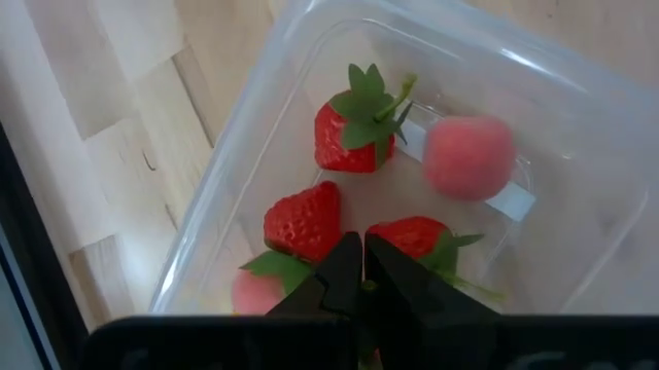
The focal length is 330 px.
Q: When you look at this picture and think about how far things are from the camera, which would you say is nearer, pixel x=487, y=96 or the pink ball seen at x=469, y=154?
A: pink ball seen at x=469, y=154
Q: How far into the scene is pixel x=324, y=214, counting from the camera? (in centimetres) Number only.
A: 13.1
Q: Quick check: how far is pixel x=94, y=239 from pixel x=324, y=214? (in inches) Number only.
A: 5.9
